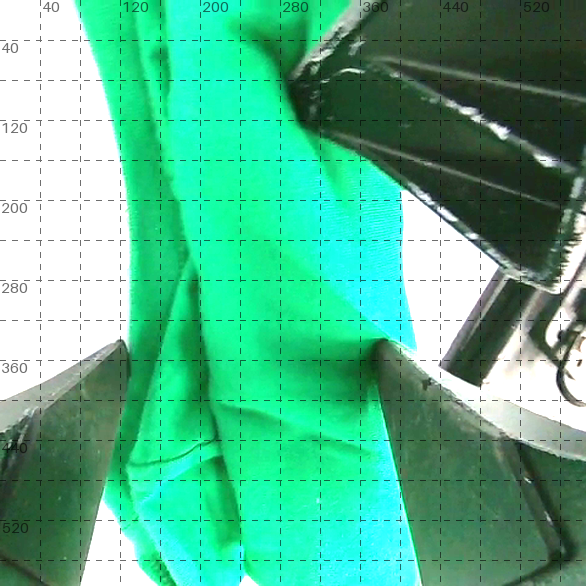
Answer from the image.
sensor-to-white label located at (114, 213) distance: 0.14 m
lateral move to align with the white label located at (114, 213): left by 0.04 m
